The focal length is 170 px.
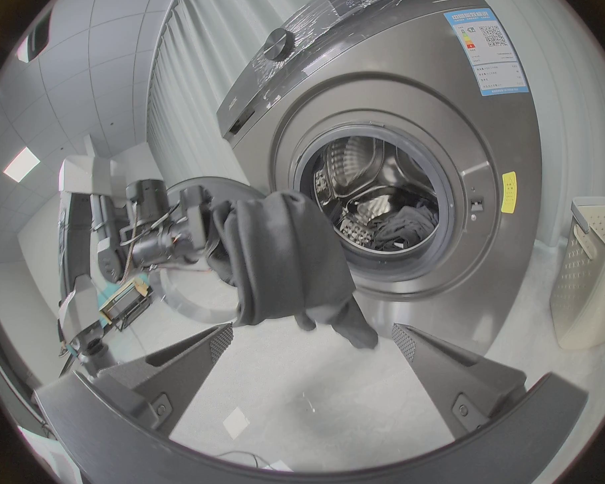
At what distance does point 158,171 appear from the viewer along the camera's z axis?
2.909 metres

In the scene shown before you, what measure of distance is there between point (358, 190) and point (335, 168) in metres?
0.116

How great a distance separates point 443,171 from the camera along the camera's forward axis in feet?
0.579

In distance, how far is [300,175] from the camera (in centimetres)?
33.5

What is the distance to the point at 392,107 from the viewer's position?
173mm

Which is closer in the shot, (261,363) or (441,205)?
(441,205)

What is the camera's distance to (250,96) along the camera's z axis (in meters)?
0.275

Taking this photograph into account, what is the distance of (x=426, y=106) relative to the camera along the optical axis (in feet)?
0.476

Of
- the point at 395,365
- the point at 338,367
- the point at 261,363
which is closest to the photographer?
the point at 395,365

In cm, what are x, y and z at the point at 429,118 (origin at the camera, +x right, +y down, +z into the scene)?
(15.7, -15.2, 15.2)

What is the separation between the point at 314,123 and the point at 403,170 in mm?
334

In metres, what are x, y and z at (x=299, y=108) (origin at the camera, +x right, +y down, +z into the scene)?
(-0.007, -0.229, 0.250)

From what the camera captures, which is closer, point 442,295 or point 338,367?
point 442,295

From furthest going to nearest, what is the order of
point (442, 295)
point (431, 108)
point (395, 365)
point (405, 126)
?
point (395, 365), point (442, 295), point (405, 126), point (431, 108)

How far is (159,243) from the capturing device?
0.184 metres

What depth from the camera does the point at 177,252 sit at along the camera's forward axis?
186mm

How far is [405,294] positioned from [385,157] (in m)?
0.386

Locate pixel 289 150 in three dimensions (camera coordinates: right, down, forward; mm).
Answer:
(-26, -186, 325)

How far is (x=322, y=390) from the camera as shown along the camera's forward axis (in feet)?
1.458

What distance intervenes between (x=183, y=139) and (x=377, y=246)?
2.247m

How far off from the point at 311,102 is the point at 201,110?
1506mm

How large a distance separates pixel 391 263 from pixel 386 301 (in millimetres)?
102

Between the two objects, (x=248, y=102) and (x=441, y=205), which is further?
(x=248, y=102)
